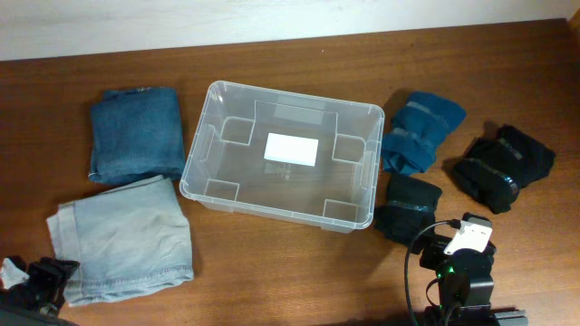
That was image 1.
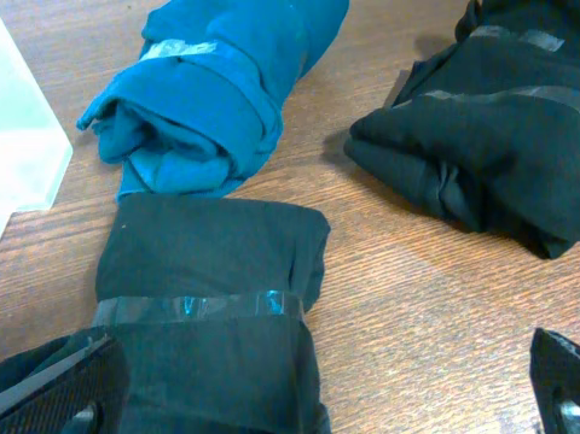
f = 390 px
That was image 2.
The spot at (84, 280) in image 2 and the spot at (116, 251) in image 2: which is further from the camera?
The spot at (84, 280) in image 2.

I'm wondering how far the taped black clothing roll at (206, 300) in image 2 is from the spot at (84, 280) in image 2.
~3.9 inches.

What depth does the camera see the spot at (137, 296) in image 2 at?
~7.1 inches.

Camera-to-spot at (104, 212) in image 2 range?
~10.3 inches.

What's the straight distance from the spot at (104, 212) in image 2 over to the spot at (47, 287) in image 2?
~2.2 inches.

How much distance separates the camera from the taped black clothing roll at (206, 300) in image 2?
~7.0 inches.

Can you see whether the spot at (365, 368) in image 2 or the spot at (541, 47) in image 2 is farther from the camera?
The spot at (541, 47) in image 2.

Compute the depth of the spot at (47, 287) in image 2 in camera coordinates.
~9.2 inches.

